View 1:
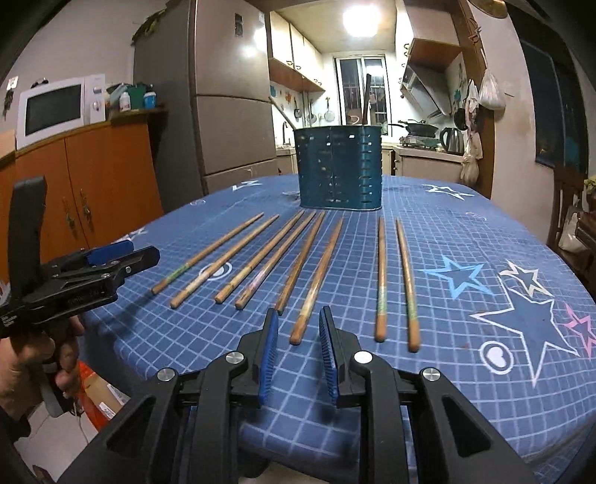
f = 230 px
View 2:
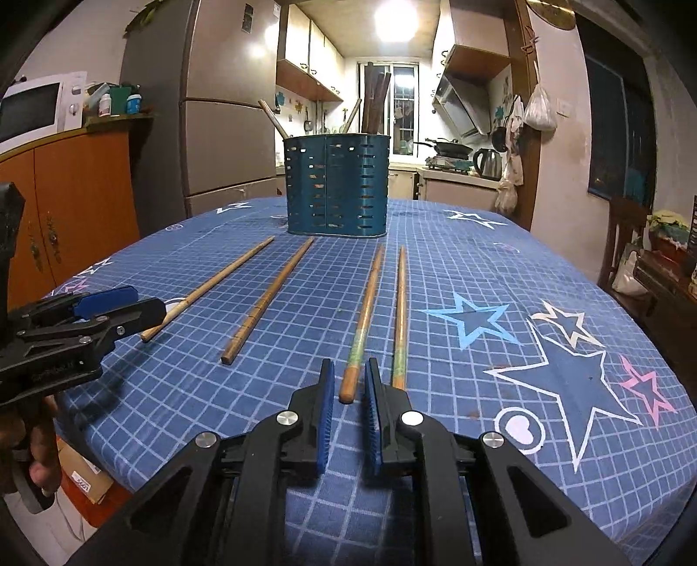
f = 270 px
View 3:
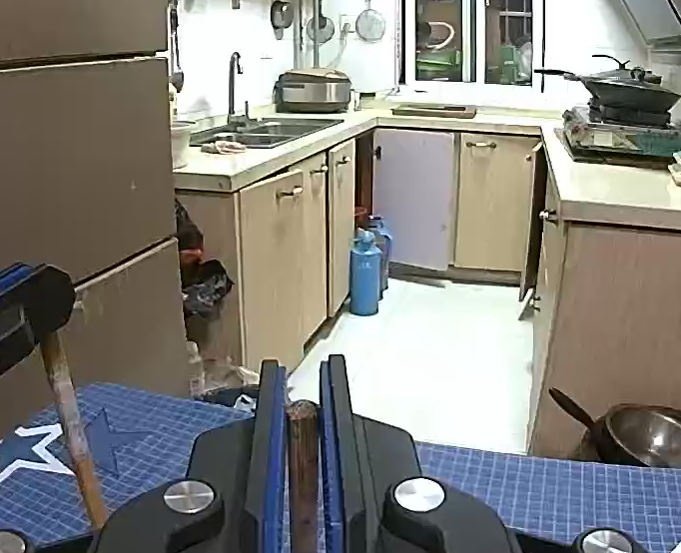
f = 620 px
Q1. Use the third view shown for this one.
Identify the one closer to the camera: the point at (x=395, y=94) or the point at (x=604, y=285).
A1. point at (x=604, y=285)

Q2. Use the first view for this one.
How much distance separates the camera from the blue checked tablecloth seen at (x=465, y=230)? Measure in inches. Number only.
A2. 10.3

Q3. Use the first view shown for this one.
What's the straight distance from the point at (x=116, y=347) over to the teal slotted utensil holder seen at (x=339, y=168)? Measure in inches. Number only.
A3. 14.4

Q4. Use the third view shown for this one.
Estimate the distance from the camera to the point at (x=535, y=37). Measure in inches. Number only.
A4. 118.2

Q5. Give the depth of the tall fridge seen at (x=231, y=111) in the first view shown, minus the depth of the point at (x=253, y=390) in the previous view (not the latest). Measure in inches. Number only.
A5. 29.2

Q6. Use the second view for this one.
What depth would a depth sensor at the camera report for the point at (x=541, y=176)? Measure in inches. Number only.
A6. 38.3

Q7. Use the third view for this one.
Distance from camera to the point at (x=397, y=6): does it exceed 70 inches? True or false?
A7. True.

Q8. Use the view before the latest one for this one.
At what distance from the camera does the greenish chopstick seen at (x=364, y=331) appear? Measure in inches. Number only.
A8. 6.5

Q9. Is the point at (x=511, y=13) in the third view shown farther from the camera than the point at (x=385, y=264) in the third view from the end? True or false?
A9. True.

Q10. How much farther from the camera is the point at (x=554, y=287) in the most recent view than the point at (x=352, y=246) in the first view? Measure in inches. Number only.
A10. 47.7

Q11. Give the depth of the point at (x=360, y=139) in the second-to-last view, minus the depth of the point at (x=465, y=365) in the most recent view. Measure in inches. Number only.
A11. -76.1

